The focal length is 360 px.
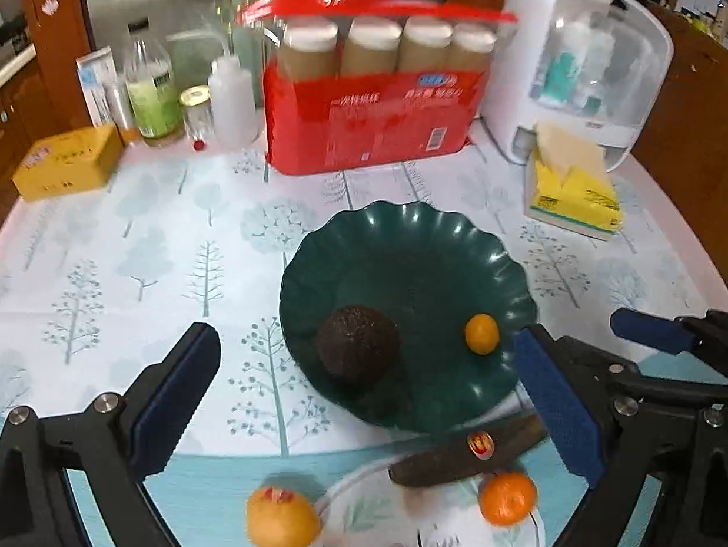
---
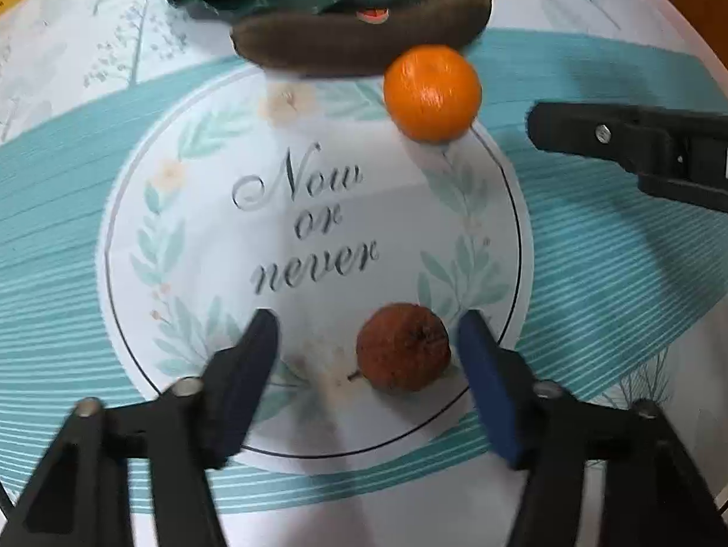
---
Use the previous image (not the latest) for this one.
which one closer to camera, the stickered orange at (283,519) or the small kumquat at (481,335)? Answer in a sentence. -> The nearer to the camera, of the stickered orange at (283,519) and the small kumquat at (481,335), is the stickered orange.
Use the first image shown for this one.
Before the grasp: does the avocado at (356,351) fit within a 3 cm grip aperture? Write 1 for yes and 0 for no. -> 0
